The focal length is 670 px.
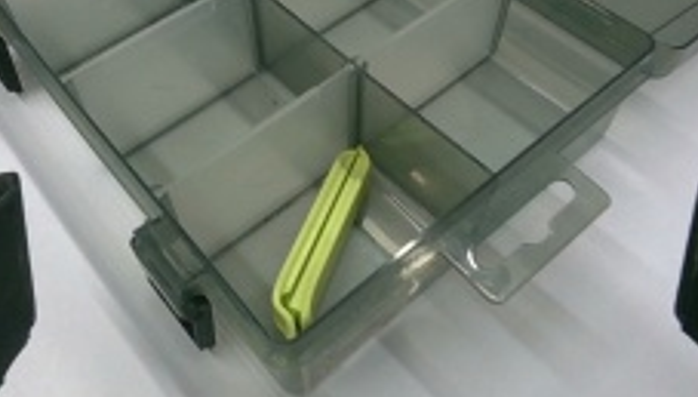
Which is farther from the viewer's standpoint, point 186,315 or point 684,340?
point 684,340

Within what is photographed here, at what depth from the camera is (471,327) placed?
0.594 ft

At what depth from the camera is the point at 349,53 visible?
233 millimetres

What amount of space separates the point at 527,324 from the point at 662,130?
0.08 metres

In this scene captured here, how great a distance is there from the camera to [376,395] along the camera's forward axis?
0.17m

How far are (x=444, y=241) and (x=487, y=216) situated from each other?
0.041 ft

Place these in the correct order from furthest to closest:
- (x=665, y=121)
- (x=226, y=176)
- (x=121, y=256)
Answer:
(x=665, y=121) → (x=121, y=256) → (x=226, y=176)

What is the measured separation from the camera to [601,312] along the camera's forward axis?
0.18 meters

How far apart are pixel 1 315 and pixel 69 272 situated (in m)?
0.12

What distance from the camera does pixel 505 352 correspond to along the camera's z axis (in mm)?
178

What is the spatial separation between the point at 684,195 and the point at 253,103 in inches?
5.29

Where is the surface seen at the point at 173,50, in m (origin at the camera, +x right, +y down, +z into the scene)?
(-0.052, -0.044, 0.193)

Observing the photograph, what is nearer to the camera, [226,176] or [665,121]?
[226,176]

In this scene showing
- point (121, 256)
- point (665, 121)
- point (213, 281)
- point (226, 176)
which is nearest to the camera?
point (213, 281)

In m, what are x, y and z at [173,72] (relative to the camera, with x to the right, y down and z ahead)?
(-0.054, -0.039, 0.199)

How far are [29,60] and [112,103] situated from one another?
2.6 cm

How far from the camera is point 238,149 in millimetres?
163

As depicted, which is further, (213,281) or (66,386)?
(66,386)

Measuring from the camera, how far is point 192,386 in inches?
6.76

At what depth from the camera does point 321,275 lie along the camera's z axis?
177 millimetres

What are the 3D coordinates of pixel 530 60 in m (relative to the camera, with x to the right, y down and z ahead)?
(0.061, -0.047, 0.229)

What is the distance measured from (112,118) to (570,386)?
145 mm

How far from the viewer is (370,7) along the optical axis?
24.4cm
